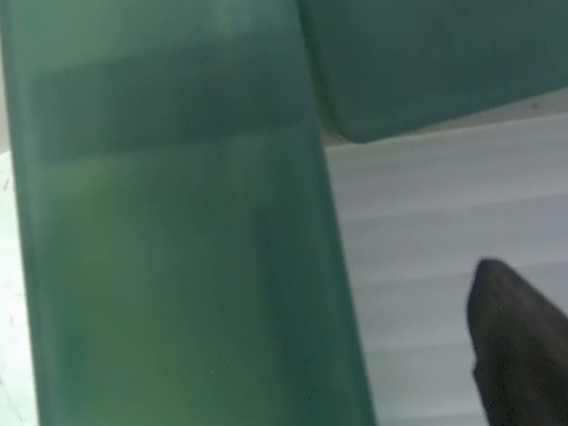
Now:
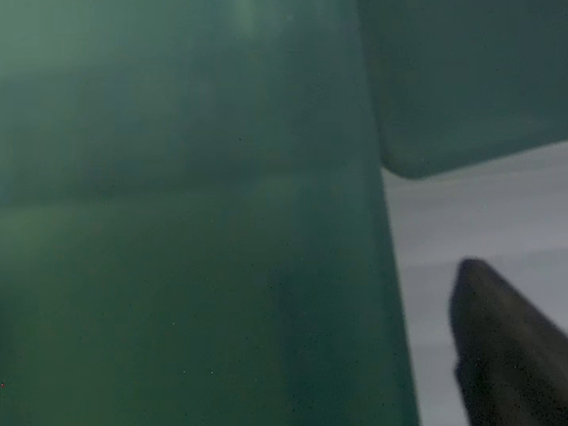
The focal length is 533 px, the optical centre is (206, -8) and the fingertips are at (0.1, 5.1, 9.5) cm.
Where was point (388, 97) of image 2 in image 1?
[340, 82]
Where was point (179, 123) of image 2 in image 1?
[169, 95]
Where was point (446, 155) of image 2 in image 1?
[390, 123]
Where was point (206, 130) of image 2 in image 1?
[188, 99]
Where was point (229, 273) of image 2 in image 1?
[205, 199]
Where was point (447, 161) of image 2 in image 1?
[391, 128]
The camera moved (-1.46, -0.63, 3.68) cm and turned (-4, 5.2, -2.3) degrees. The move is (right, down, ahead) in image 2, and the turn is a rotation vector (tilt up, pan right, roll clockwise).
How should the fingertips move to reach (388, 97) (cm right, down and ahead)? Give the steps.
In image 1: (340, 82)
Lens distortion: small
Without the rotation = (340, 82) rotated by (4, -5.2, 2.3) degrees = (286, 47)
Parallax in x = 286 - 388 = -102 px
Pixels from centre = 286 - 206 = 80 px
Depth = (focal length × move right - pixels from centre × move ahead) / parallax = (533 × (-1.46) - 80 × 3.68) / (-102) = (-778.18 - 294.4) / (-102) = -1072.58 / (-102) = 10.5 cm
Right of the camera ≈ 3.6 cm
Down from the camera ≈ 1.9 cm
Offset = (right, down, depth) - fingertips = (3.6, 1.9, 10.5) - (0.1, 5.1, 9.5) = (3.5, -3.2, 1.0) cm
If I closed now, would that point be between the fingertips? no
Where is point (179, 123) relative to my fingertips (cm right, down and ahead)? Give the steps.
In image 1: (169, 95)
Lens distortion: small
Without the rotation = (169, 95) rotated by (4, -5.2, 2.3) degrees = (117, 55)
Parallax in y = 55 - 123 = -68 px
Pixels from centre = 55 - (-8) = 63 px
Depth = (focal length × move down - pixels from centre × move ahead) / parallax = (533 × (-0.63) - 63 × 3.68) / (-68) = (-335.79 - 231.84) / (-68) = -567.63 / (-68) = 8.3 cm
Right of the camera ≈ -0.4 cm
Down from the camera ≈ 1.9 cm
Offset = (right, down, depth) - fingertips = (-0.4, 1.9, 8.3) - (0.1, 5.1, 9.5) = (-0.5, -3.2, -1.2) cm
If I closed now, would that point be between the fingertips? no
